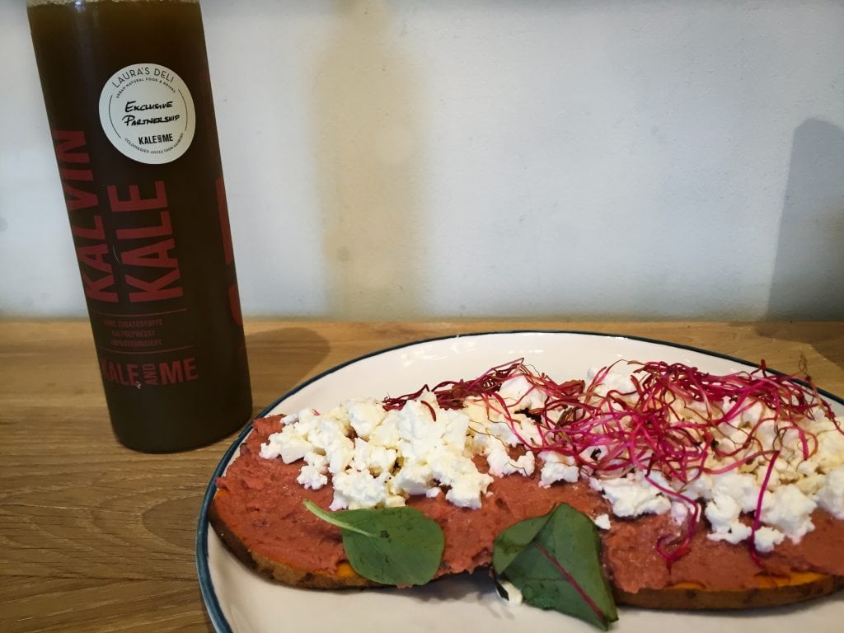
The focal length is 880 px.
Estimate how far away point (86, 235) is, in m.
0.32
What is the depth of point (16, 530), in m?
0.31
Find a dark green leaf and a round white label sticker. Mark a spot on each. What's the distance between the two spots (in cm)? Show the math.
Dark green leaf: at (389, 543), depth ≈ 27.1 cm
Round white label sticker: at (147, 113), depth ≈ 30.4 cm
Offset in the image plane ≈ 16.5 cm
Depth offset = 30.4 − 27.1 = 3.3 cm
Straight-line distance = √(offset in the image plane² + depth offset²) = √(16.5² + 3.3²) = 16.8 cm
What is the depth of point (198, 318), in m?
0.34
